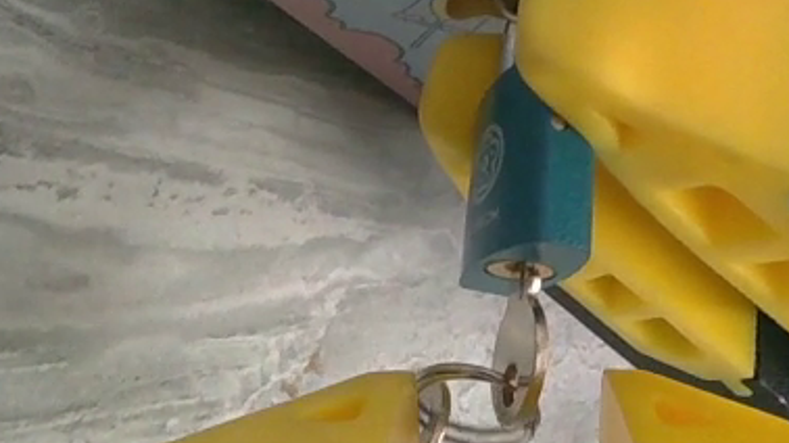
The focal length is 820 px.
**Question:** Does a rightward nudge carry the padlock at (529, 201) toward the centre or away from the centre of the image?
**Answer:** away from the centre

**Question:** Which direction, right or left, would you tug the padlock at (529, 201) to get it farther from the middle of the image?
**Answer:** right

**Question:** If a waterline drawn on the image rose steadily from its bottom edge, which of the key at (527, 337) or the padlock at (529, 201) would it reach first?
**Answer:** the key

